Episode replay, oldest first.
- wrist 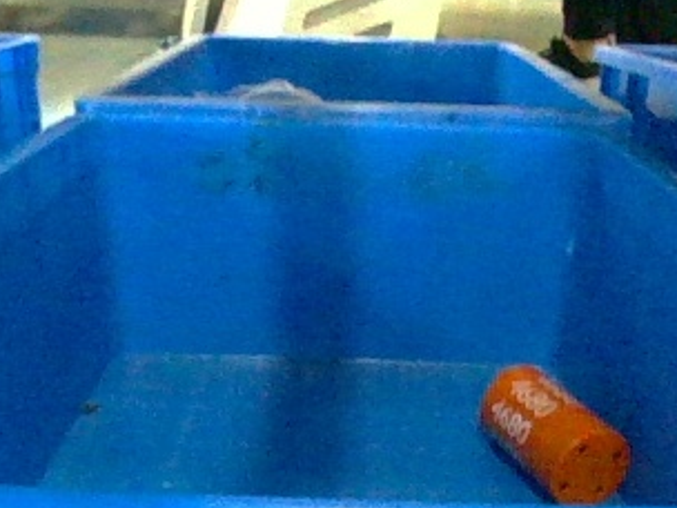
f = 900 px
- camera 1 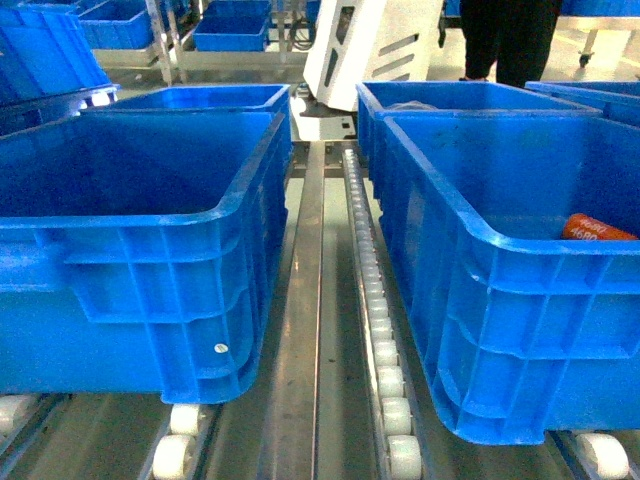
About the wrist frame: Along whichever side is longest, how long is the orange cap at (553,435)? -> 3.4in.
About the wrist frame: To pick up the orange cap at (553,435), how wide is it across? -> 1.8in.
